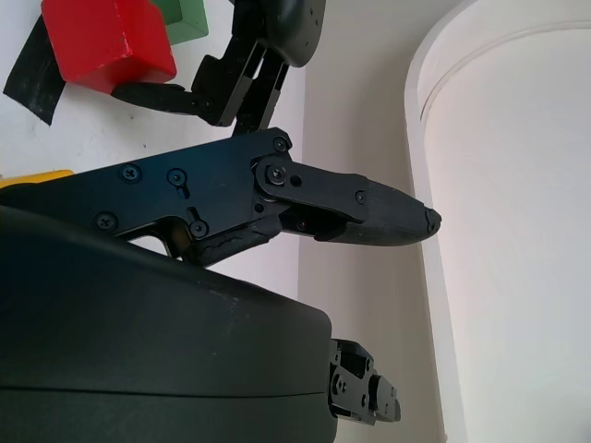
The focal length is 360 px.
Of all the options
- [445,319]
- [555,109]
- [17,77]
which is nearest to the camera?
[17,77]

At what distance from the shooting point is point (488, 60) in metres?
0.98

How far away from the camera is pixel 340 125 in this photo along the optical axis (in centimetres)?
101.8

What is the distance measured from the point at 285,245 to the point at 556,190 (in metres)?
0.59

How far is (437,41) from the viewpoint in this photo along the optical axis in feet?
3.17

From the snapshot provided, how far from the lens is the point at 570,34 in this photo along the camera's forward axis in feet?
3.00

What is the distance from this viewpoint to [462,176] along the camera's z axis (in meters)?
0.89

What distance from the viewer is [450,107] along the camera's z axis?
39.42 inches

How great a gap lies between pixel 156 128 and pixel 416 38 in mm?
1040

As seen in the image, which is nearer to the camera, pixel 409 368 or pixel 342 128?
pixel 409 368

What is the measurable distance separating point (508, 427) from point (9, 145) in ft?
2.51

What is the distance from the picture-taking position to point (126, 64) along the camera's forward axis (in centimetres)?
20.8

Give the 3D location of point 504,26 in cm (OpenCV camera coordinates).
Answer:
(52.4, -51.2, 93.6)

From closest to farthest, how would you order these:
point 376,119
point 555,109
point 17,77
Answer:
point 17,77, point 555,109, point 376,119

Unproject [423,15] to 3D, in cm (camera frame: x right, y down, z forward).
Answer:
(38.0, -65.7, 113.8)

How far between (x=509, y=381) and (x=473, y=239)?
0.957 feet

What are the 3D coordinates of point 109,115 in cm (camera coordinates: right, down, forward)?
(-14.5, -8.0, 26.9)

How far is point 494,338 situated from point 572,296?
0.16m

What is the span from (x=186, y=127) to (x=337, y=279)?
536 millimetres

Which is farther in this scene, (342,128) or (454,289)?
(342,128)

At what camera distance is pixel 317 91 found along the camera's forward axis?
3.410 feet

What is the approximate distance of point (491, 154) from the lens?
2.862 ft
